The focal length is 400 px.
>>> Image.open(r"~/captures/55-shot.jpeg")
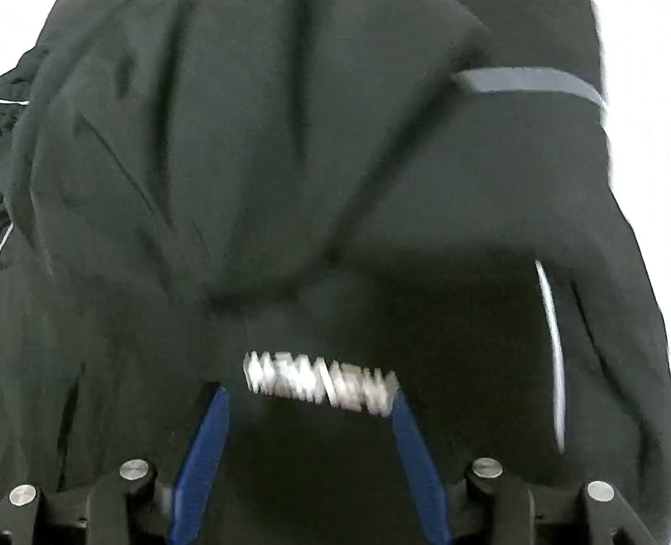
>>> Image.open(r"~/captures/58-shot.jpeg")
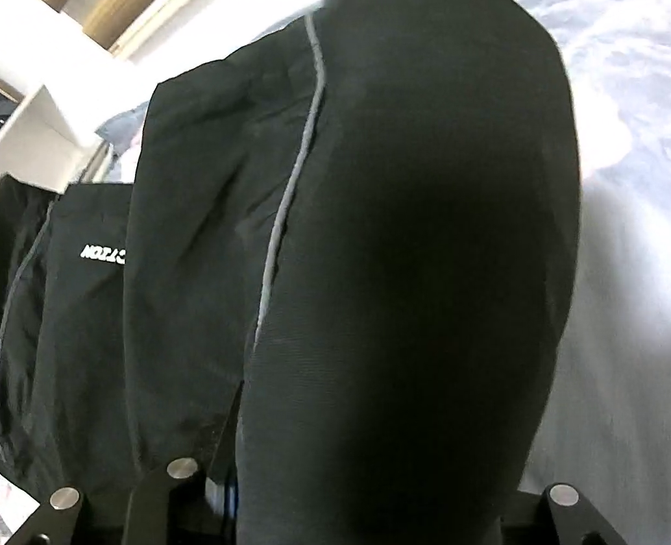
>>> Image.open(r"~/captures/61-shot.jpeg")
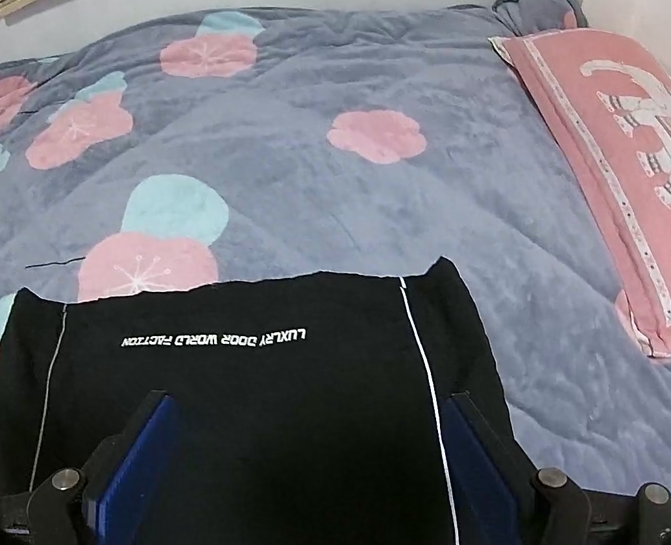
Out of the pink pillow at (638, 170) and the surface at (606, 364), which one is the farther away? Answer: the pink pillow at (638, 170)
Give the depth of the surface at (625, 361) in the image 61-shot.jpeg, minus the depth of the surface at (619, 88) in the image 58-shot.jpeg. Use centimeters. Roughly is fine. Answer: 16 cm
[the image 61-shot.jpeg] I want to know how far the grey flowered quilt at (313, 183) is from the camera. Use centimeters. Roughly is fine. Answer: 63 cm
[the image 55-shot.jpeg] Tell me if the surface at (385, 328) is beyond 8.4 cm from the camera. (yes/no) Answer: yes
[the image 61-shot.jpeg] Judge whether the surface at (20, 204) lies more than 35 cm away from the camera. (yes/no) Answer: yes
